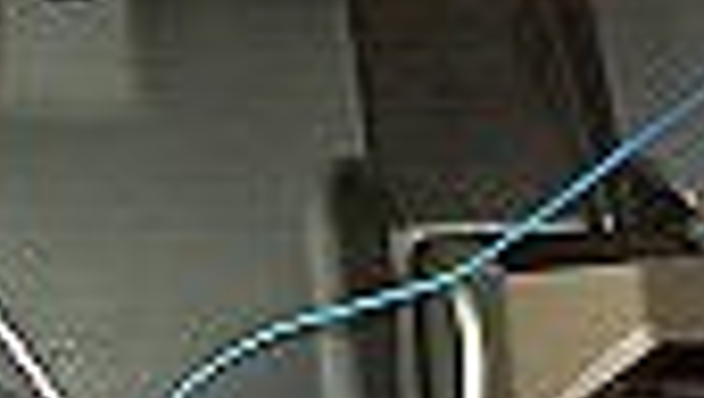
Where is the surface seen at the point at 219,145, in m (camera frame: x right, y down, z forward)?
(-0.075, -0.030, 0.429)

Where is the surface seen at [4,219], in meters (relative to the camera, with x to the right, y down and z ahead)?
(-0.180, 0.011, 0.389)

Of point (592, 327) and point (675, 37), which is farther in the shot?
point (675, 37)

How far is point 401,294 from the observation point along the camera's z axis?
0.407m

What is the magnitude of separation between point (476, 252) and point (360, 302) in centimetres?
7.9

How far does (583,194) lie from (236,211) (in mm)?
250

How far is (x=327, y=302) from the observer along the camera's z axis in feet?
1.340

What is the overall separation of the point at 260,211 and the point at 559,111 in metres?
0.242

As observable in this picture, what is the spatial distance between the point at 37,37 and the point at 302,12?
0.503 feet

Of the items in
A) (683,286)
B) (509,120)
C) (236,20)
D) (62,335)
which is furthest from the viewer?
(509,120)

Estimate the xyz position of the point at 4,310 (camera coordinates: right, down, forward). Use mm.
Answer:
(-175, 57, 376)

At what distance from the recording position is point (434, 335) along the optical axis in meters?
0.422

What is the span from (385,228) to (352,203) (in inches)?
0.94

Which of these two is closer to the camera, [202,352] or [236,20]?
[202,352]

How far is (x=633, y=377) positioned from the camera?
35.8cm

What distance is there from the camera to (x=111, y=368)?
37.9cm

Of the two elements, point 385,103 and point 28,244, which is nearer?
point 28,244

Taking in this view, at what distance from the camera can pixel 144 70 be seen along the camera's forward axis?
1.414ft

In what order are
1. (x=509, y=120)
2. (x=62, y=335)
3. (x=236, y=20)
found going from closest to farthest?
(x=62, y=335) → (x=236, y=20) → (x=509, y=120)

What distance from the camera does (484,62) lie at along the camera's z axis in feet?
1.752

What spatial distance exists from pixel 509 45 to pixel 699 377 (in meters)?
0.288

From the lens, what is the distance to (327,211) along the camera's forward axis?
16.80 inches

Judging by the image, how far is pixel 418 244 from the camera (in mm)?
439
